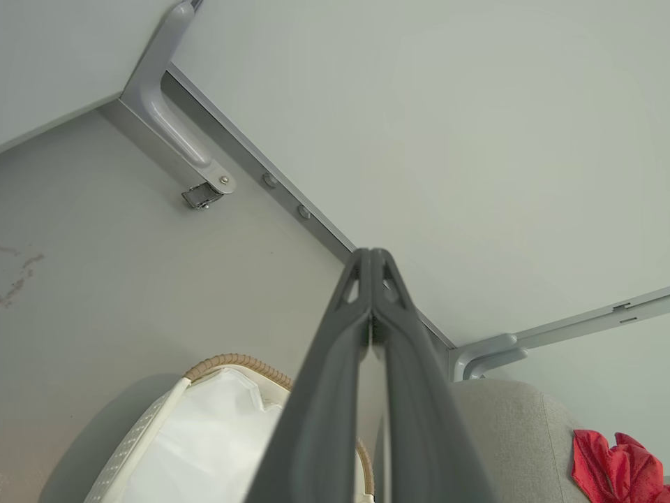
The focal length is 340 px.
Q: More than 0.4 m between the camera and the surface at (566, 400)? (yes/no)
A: yes
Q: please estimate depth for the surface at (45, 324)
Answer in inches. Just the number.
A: 16.3
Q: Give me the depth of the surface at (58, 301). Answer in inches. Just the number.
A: 17.0
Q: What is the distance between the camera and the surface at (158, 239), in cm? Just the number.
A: 54.9
